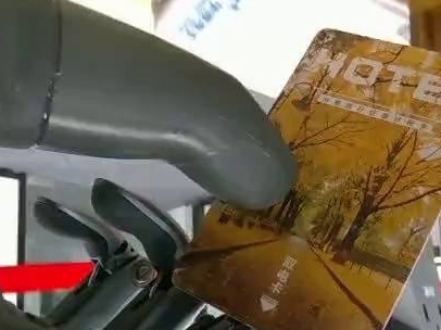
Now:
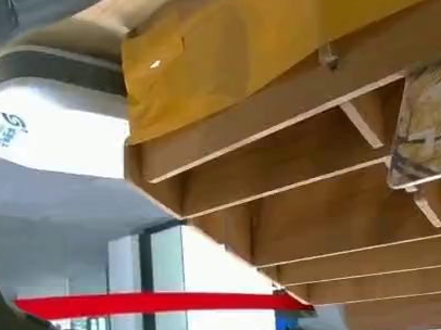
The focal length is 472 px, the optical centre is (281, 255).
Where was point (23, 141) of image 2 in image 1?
[220, 25]
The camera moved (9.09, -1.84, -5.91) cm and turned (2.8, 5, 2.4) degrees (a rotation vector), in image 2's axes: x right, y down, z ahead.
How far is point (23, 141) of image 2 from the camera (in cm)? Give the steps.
Same point in image 1: (220, 25)
Lens distortion: small
Without the rotation = (220, 25) rotated by (-2.8, -5, -2.4) degrees = (170, 53)
Shift in x = 170 - 23 = 147 px
Pixels from centre = 170 - 281 = -111 px
Depth = (focal length * move right - pixels from centre * move ahead) / shift = (472 * 9.09 - (-111) * (-5.91)) / 147 = (4290.48 - 656.01) / 147 = 3634.47 / 147 = 24.7 cm
